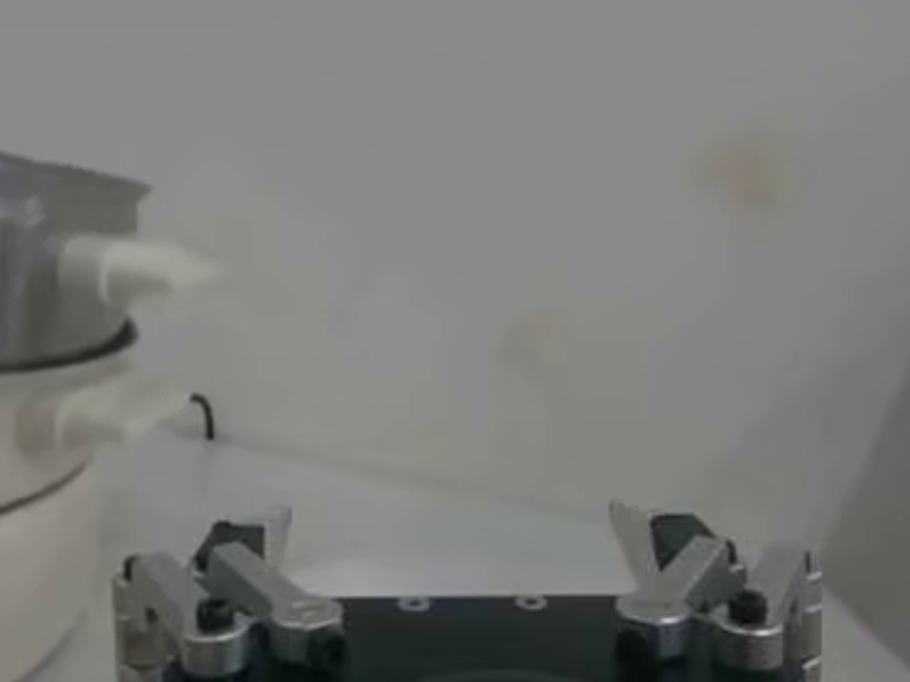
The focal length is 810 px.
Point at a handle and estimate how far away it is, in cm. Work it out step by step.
Location: (128, 268)
Edge pixels: (136, 302), (141, 240)
Span in the image = sqrt((141 - 136)^2 + (302 - 240)^2) = 62 px
Actual span ≈ 2.5 cm
Depth = focal length * actual span / span in the image = 810 * 2.5 / 62 = 32.7 cm
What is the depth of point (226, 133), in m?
0.706
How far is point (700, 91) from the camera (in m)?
0.676
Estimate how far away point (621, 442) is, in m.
0.713
